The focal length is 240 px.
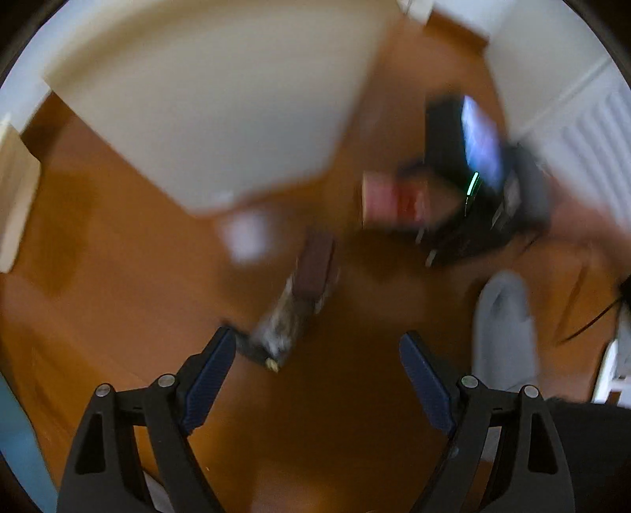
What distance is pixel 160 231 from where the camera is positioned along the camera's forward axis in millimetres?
302

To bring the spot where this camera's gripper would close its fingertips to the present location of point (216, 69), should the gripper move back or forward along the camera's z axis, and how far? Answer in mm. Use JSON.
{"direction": "back", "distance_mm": 27}

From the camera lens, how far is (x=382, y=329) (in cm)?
31.1

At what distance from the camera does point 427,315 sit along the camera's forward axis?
32.1 cm

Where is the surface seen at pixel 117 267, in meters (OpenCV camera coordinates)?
(-0.307, 0.001, 0.285)

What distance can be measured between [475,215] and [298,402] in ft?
0.97

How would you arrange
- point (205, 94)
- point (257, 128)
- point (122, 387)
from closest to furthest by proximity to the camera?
1. point (205, 94)
2. point (257, 128)
3. point (122, 387)

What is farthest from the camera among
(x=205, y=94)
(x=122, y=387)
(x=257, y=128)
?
(x=122, y=387)

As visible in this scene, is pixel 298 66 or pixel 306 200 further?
pixel 306 200

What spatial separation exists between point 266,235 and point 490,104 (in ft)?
2.44

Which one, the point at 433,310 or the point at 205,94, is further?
the point at 433,310

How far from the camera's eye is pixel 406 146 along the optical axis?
1.212ft

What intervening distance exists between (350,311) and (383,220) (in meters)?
0.12

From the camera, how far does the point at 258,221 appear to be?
319mm

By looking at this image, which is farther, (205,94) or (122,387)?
(122,387)

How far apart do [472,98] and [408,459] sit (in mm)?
842

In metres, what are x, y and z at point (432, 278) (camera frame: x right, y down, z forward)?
(0.174, 0.018, 0.331)

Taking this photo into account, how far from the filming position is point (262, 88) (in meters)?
0.14

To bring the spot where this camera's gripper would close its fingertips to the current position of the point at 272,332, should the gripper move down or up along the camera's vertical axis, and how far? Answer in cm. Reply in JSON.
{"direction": "down", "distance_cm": 4.5}

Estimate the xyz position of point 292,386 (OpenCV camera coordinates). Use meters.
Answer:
(-0.030, 0.155, 0.287)

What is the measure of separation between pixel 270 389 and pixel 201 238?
22.3 centimetres

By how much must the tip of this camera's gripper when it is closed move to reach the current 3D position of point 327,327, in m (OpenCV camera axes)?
(0.016, 0.043, 0.174)

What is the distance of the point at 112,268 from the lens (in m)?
0.28

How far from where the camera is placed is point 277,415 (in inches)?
10.91

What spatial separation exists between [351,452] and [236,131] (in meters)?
0.42

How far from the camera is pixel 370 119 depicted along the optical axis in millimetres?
373

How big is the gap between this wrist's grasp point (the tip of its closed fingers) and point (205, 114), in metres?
0.17
